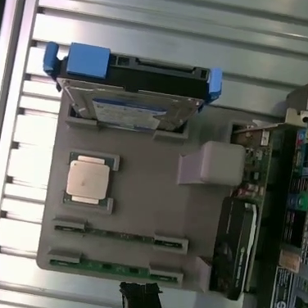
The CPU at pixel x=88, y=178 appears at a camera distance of 34.6cm.
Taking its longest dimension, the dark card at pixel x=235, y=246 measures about 9.2cm.
